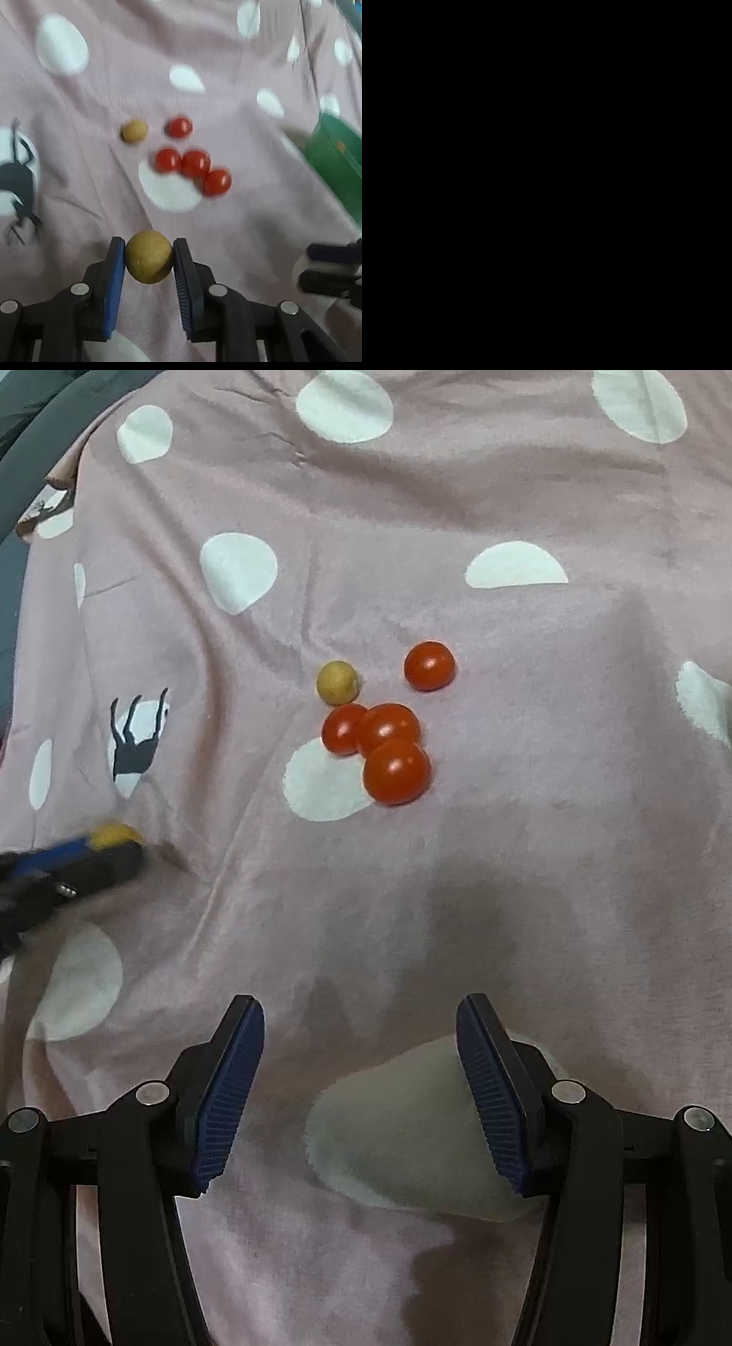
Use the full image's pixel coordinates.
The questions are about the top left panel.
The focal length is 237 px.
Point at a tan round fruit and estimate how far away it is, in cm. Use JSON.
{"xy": [150, 256], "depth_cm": 10.7}
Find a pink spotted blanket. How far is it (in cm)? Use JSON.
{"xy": [75, 94], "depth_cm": 22.2}
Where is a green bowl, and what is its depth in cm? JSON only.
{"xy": [351, 180], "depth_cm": 20.2}
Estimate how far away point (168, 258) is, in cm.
11.0
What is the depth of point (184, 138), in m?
0.270
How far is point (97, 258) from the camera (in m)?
0.146
